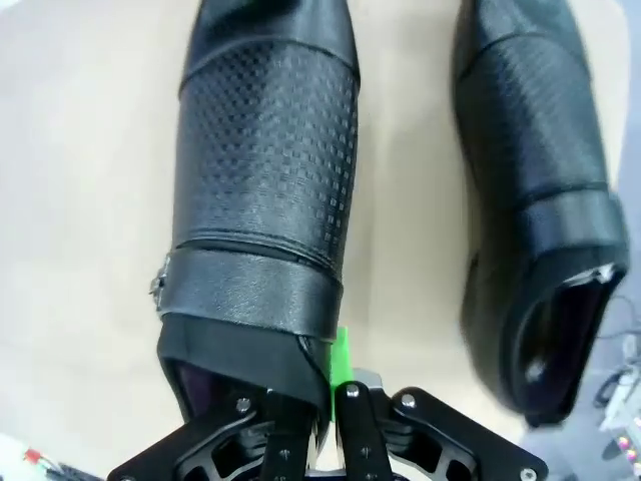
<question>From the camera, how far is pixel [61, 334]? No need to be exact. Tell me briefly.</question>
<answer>The z-distance from the camera to pixel [61, 334] is 28 centimeters.</answer>
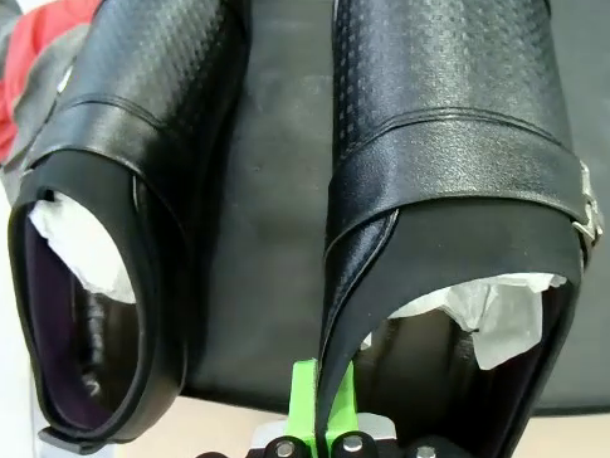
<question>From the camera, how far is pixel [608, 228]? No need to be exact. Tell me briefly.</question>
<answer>The z-distance from the camera to pixel [608, 228] is 21 centimeters.</answer>
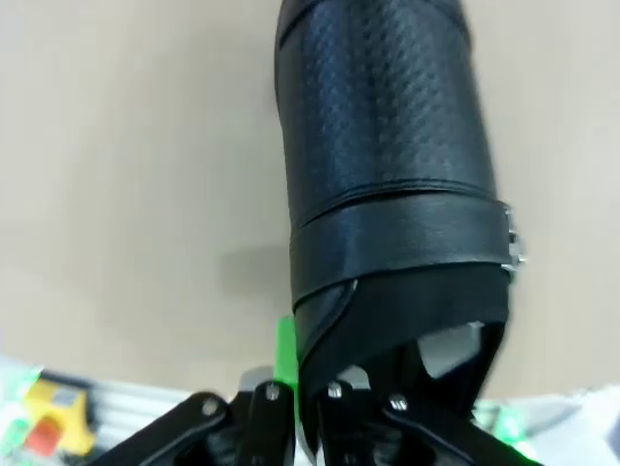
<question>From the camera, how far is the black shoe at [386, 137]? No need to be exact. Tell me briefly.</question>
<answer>The z-distance from the camera to the black shoe at [386, 137] is 10 centimeters.</answer>
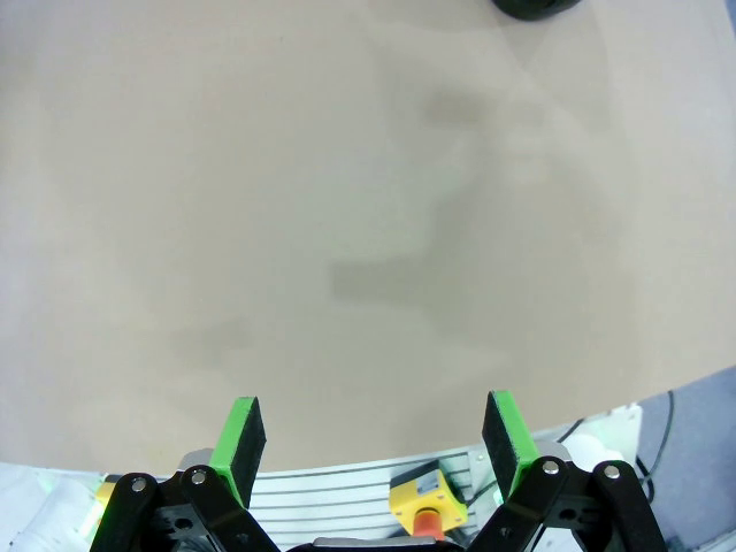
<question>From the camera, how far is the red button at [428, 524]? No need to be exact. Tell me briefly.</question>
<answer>The z-distance from the camera to the red button at [428, 524] is 43 centimeters.</answer>
